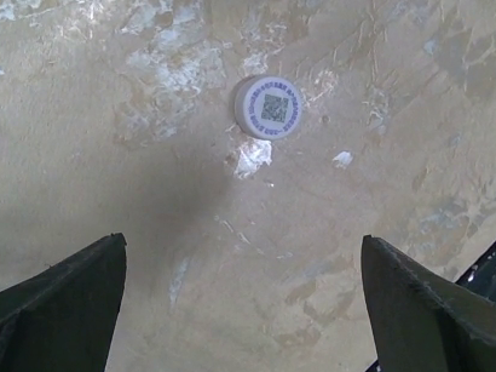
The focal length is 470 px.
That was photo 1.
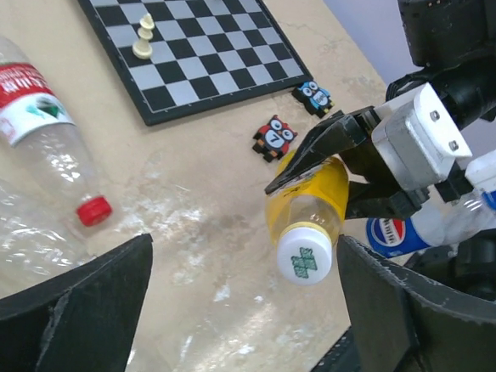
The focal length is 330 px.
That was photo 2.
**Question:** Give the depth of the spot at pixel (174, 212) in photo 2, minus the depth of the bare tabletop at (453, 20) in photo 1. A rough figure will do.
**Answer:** 17 cm

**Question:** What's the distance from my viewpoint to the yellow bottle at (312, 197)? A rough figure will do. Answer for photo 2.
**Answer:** approx. 21 cm

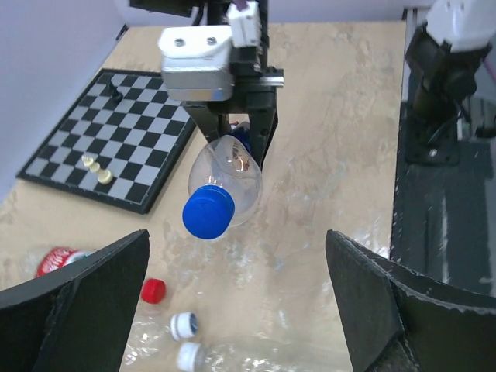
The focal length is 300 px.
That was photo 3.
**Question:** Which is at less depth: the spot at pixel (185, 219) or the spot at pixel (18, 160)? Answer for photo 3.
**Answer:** the spot at pixel (185, 219)

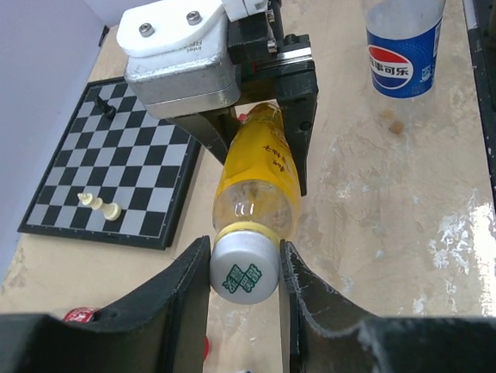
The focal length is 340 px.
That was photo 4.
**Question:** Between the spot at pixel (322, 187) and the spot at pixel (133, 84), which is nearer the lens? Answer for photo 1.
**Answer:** the spot at pixel (133, 84)

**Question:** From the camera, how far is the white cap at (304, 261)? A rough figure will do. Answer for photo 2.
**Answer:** approx. 17 cm

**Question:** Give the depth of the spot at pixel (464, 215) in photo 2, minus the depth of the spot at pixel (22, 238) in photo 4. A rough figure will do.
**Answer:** -26 cm

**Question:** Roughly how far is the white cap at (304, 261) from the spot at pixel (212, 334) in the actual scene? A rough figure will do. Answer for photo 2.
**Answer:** approx. 25 cm

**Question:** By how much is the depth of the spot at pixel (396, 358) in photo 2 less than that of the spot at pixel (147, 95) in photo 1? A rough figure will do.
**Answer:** 13 cm

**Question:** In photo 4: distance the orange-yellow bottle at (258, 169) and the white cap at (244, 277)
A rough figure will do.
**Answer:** approx. 6 cm

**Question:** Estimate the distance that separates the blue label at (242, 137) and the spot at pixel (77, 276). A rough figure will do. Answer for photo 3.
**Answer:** approx. 20 cm

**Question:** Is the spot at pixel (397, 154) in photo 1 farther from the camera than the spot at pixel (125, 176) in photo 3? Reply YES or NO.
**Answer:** NO

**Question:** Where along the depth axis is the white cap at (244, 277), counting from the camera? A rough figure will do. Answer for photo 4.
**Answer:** approx. 13 cm

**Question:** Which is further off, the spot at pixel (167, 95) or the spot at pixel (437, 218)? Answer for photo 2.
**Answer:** the spot at pixel (167, 95)

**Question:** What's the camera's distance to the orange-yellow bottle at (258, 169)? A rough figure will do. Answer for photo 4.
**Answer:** approx. 18 cm

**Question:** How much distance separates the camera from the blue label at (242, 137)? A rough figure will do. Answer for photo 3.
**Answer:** approx. 28 cm

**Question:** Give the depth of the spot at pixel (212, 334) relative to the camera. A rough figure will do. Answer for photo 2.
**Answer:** approx. 37 cm

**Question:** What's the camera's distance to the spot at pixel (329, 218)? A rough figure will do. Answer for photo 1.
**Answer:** approx. 24 cm

